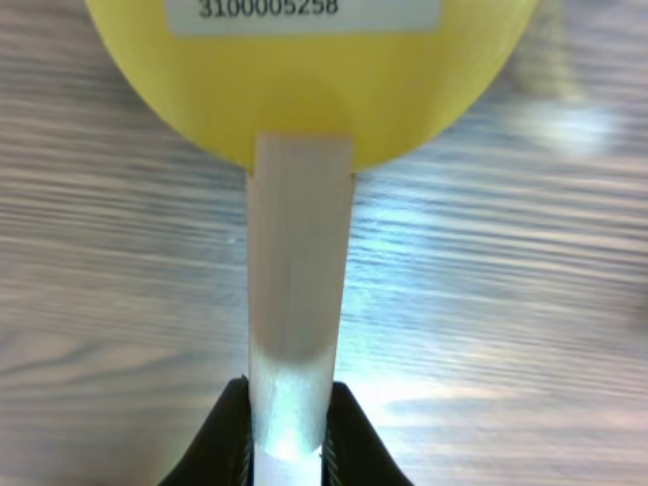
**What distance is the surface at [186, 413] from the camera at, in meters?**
I'd estimate 0.164 m.

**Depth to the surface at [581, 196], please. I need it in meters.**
It's 0.099 m away.

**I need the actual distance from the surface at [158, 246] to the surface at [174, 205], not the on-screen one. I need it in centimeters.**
approx 1.5 cm

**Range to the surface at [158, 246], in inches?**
Roughly 4.5 in.

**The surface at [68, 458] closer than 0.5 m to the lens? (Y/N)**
Y

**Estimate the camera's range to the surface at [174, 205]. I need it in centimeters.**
Approximately 10.6 cm.

